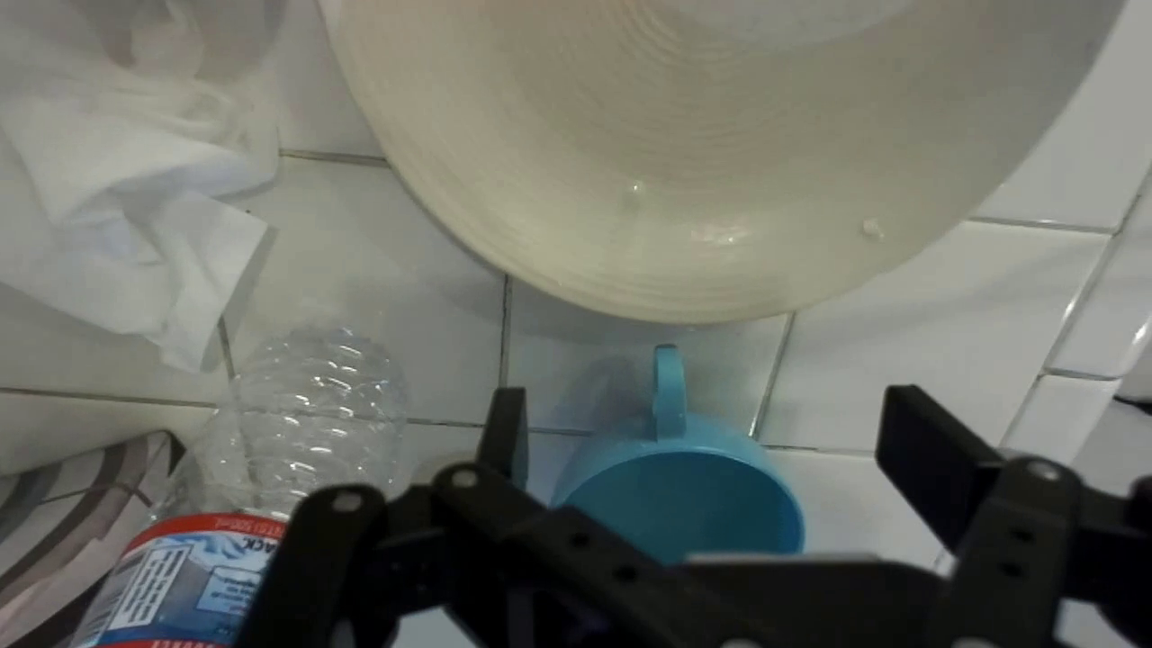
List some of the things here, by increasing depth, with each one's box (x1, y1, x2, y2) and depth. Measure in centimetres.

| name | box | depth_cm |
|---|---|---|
| white paper towel | [0, 0, 278, 371] | 19.4 |
| beige bowl | [326, 0, 1121, 323] | 21.9 |
| clear plastic bottle | [71, 328, 407, 648] | 22.0 |
| striped cloth | [0, 432, 184, 648] | 25.1 |
| blue cup | [553, 346, 804, 564] | 28.9 |

